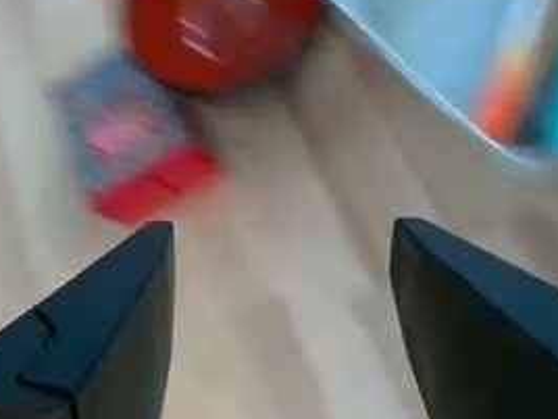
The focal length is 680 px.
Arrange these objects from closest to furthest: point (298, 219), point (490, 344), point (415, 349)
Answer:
point (490, 344) → point (415, 349) → point (298, 219)

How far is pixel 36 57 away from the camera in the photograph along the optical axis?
17.31 inches

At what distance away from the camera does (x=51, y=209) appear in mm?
409

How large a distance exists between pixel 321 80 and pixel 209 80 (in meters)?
0.067

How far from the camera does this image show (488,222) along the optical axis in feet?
1.059

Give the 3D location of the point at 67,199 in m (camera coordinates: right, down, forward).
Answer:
(-0.129, -0.007, 0.406)

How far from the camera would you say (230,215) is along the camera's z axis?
0.367 metres

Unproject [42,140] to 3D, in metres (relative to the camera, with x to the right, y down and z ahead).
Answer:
(-0.151, -0.044, 0.422)

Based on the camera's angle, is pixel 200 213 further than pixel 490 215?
Yes

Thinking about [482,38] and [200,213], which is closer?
[482,38]

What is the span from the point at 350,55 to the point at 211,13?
0.078 m

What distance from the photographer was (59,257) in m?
0.399

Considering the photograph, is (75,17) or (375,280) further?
(75,17)

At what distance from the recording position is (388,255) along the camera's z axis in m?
0.335

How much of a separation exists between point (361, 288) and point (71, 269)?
6.72 inches

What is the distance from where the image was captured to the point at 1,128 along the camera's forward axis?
17.21 inches

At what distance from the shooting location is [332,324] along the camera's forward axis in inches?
13.30

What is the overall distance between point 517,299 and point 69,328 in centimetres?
4.9

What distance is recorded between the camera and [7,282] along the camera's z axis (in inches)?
16.07

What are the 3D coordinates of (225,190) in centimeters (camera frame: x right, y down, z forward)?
(-3.0, -1.1, 37.1)

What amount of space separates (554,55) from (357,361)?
0.539 feet

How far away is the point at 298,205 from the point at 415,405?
0.359ft

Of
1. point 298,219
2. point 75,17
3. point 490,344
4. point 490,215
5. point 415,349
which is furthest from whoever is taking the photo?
point 75,17
